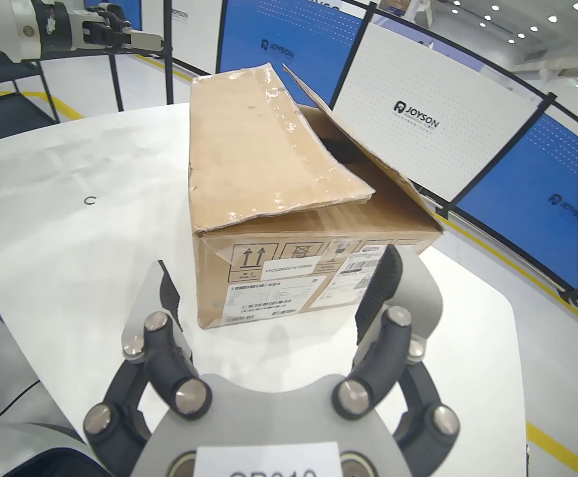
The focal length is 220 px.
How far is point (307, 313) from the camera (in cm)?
30.2
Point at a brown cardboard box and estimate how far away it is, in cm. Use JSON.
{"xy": [262, 154], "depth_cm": 18.8}
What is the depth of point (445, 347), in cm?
32.0
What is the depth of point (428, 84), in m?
1.652
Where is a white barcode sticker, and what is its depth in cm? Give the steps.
Pixel: (262, 300)
Edges: (224, 304), (311, 295)
Size in the image = √((311 − 224)² + (304 − 295)²) = 87 px
Actual size ≈ 9.9 cm
Distance = focal length × actual size / size in the image = 220 × 9.9 / 87 = 25.0 cm
